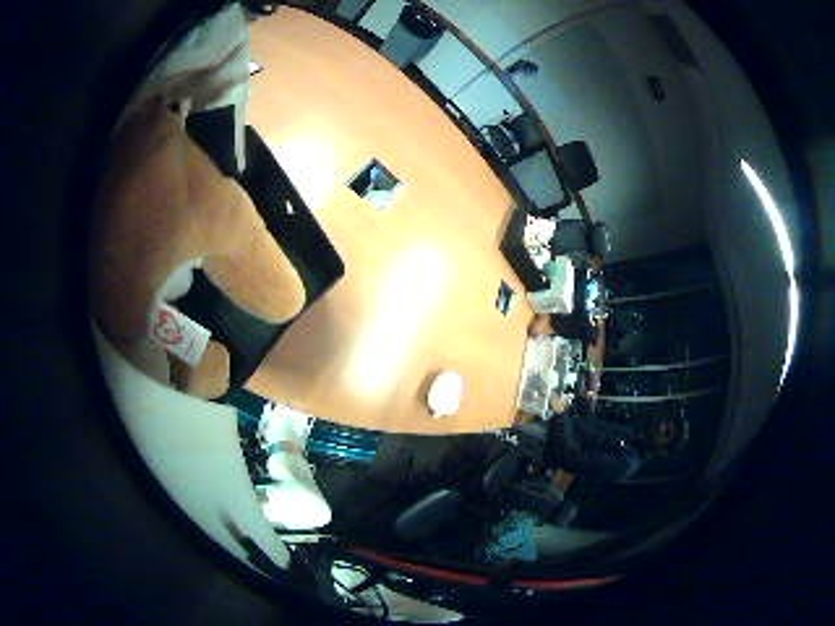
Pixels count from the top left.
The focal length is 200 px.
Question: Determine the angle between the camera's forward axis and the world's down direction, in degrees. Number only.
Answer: 32

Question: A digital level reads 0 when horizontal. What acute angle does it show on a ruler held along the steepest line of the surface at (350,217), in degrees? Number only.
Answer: 0

